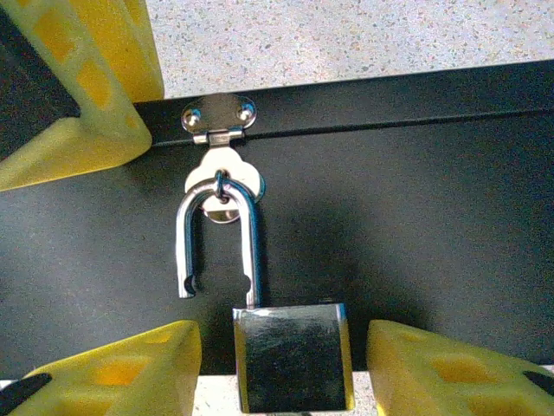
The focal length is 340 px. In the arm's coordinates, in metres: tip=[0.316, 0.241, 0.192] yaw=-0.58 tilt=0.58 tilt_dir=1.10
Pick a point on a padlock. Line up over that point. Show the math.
Padlock: pixel (293, 355)
Going straight down, the gripper lands at: (283, 337)
Offset right in the image ≈ 0.003 m
Offset up in the image ≈ -0.003 m
Image right, in the arm's axes = (cos(yaw), sin(yaw)) = (cos(-0.58), sin(-0.58)) = (0.836, -0.548)
Image up, in the arm's axes = (-sin(yaw), cos(yaw)) = (0.548, 0.836)
Move = offset right · image right + offset up · image up = 0.003 · (0.836, -0.548) + (-0.003) · (0.548, 0.836) = (0.001, -0.004) m
Target = tip + move = (0.316, 0.241) + (0.001, -0.004) = (0.317, 0.237) m
Distance to move = √(0.001² + (-0.004)²) = 0.004 m
Lined up before the move (within 0.02 m)? 0.004 < 0.02, so yes
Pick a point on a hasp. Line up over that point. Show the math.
Hasp: pixel (218, 117)
Going straight down, the gripper lands at: (283, 337)
Offset right in the image ≈ -0.018 m
Offset up in the image ≈ 0.062 m
Image right, in the arm's axes = (cos(yaw), sin(yaw)) = (cos(-0.58), sin(-0.58)) = (0.836, -0.548)
Image up, in the arm's axes = (-sin(yaw), cos(yaw)) = (0.548, 0.836)
Move = offset right · image right + offset up · image up = -0.018 · (0.836, -0.548) + 0.062 · (0.548, 0.836) = (0.019, 0.062) m
Target = tip + move = (0.316, 0.241) + (0.019, 0.062) = (0.335, 0.303) m
Distance to move = √(0.019² + 0.062²) = 0.065 m
Lined up before the move (within 0.02 m)? 0.065 ≥ 0.02, so no
